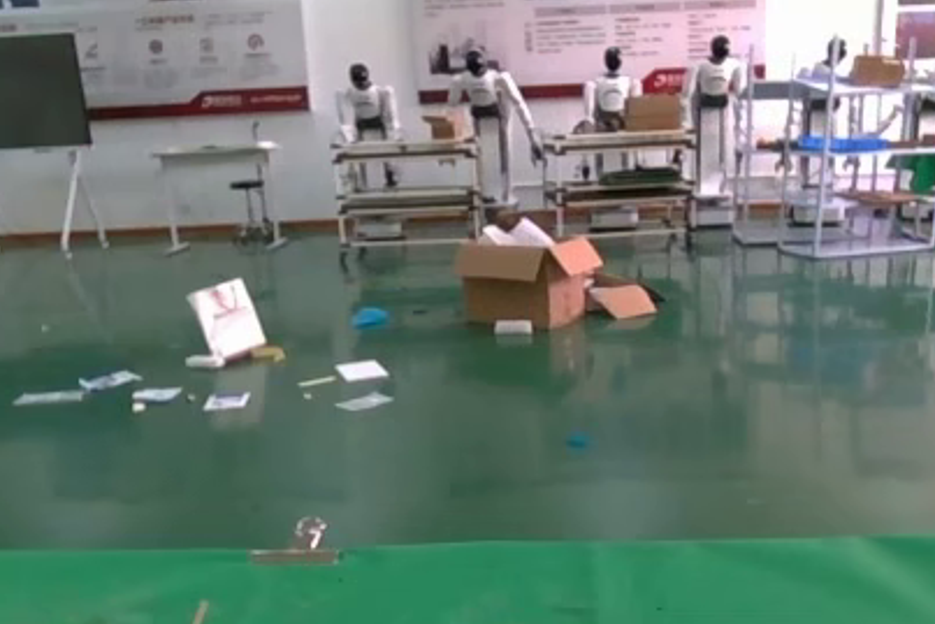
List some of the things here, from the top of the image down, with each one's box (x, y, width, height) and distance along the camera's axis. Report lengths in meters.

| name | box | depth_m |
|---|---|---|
| white humanoid robot | [682, 35, 63, 195] | 6.807 |
| white humanoid robot | [582, 46, 61, 184] | 6.805 |
| white humanoid robot | [448, 49, 95, 157] | 7.017 |
| white humanoid robot | [336, 63, 65, 125] | 7.056 |
| open brown cardboard box | [455, 220, 148, 109] | 4.260 |
| white paper sheet | [336, 360, 54, 23] | 4.071 |

